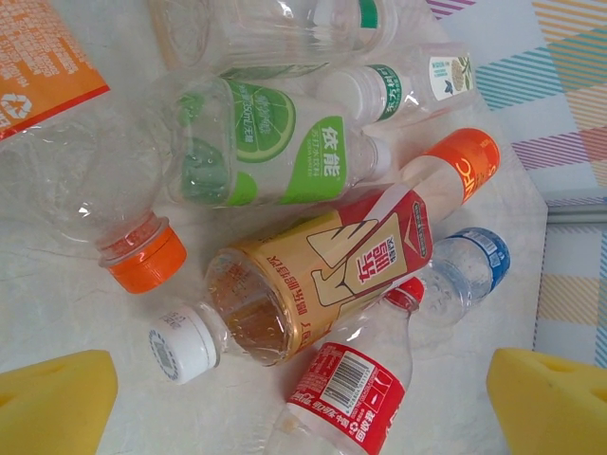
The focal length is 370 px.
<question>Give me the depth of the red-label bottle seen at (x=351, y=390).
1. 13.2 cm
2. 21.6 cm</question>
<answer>2</answer>
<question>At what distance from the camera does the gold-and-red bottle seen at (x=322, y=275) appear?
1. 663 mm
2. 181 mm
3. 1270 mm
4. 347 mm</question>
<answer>2</answer>
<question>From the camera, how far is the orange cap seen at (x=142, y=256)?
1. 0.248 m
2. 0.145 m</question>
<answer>2</answer>
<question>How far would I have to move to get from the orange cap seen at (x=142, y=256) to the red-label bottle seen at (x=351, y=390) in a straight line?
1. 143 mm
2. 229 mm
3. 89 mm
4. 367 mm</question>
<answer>1</answer>
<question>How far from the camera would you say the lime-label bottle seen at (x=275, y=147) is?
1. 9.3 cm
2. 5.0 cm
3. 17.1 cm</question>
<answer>3</answer>
